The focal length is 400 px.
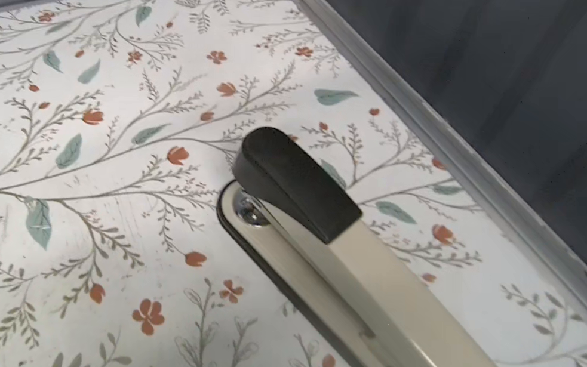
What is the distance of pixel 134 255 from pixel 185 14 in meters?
0.243

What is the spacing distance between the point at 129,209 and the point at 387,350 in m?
0.153

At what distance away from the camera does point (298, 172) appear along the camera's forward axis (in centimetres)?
20.1

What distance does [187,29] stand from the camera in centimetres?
35.1

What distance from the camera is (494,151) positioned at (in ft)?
1.211

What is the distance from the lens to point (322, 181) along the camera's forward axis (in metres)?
0.202

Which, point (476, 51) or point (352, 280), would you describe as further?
point (476, 51)

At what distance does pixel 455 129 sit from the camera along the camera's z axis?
394 millimetres

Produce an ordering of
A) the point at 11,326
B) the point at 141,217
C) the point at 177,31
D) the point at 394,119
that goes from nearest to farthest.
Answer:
the point at 11,326, the point at 141,217, the point at 394,119, the point at 177,31

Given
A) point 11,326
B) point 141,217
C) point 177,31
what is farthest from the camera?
point 177,31

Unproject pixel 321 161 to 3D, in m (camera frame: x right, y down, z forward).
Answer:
(0.015, -0.014, 0.287)

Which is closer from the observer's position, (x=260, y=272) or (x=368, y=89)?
(x=260, y=272)

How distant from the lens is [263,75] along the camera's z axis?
1.083 ft

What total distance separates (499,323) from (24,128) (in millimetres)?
310

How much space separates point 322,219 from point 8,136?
0.740 feet

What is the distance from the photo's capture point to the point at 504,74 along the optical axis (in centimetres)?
34.3

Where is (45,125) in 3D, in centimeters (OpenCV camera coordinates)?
(-18.1, -4.0, 25.8)

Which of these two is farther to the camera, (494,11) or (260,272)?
(494,11)

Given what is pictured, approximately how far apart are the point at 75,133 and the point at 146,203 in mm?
81

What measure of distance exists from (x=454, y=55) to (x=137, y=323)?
1.034 feet

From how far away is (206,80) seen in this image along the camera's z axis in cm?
31.6

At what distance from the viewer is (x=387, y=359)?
7.99 inches

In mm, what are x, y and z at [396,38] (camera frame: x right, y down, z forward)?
(90, -130, 421)
